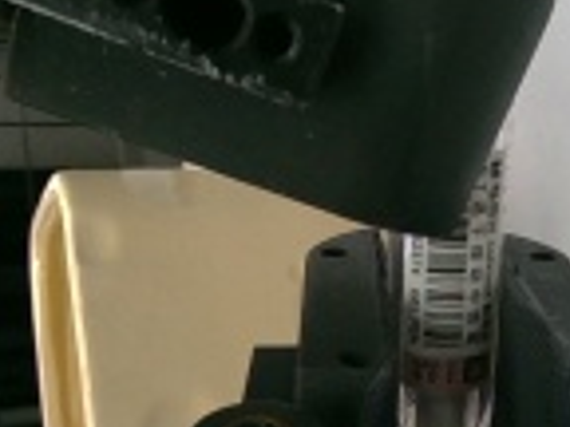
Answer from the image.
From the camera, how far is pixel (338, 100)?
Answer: 0.065 m
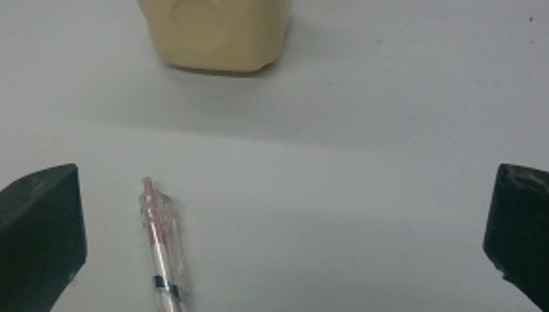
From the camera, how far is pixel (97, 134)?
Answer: 0.237 m
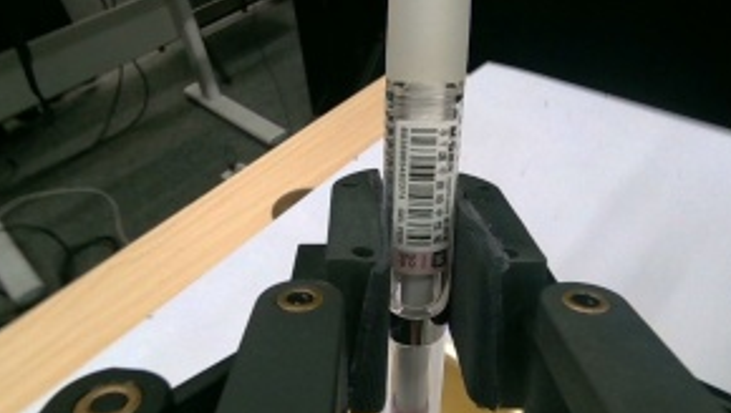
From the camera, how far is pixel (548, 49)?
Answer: 0.756 m
